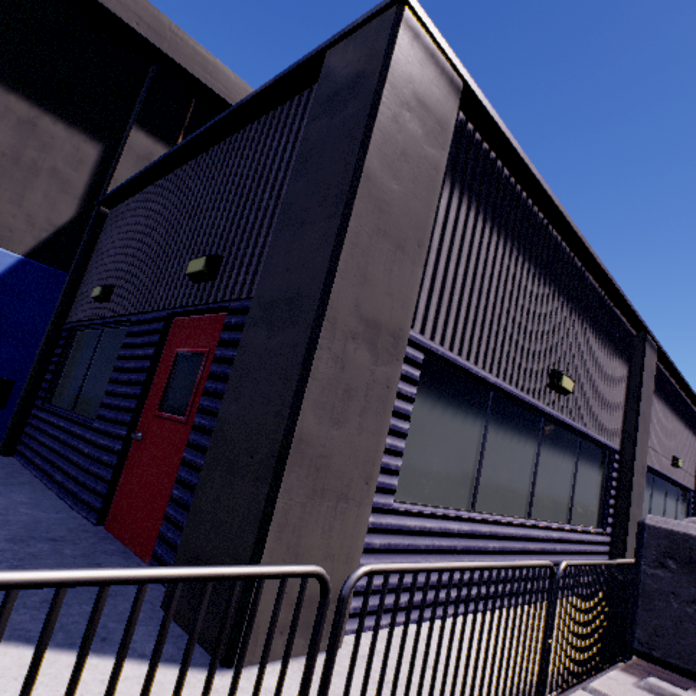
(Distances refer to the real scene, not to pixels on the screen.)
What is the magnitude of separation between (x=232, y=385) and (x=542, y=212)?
15.4 ft

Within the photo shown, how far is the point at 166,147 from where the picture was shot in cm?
1059

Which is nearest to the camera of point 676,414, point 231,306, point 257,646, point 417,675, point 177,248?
point 257,646

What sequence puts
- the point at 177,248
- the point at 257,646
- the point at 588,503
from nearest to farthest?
the point at 257,646 → the point at 177,248 → the point at 588,503

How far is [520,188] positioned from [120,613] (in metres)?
5.84

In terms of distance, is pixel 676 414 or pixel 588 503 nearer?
pixel 588 503

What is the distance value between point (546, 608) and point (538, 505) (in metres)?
3.80

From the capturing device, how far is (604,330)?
778 cm

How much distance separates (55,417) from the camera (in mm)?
7732

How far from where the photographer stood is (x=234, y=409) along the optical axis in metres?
3.59

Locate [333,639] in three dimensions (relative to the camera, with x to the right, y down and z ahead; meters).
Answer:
(-0.04, 1.02, 1.61)

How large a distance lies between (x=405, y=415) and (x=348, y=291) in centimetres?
138

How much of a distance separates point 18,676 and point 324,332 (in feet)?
7.91

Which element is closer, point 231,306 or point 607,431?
point 231,306

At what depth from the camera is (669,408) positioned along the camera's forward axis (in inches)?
439

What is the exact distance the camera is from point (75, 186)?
31.6ft

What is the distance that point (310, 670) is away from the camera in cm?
154

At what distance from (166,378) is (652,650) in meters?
5.10

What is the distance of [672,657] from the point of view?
2935 millimetres

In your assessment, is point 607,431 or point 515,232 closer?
point 515,232

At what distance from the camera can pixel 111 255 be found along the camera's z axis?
856 cm

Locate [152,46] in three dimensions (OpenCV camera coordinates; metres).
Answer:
(-4.01, -6.25, 10.01)

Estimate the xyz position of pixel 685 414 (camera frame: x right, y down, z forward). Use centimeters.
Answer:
(974, 190, 1251)
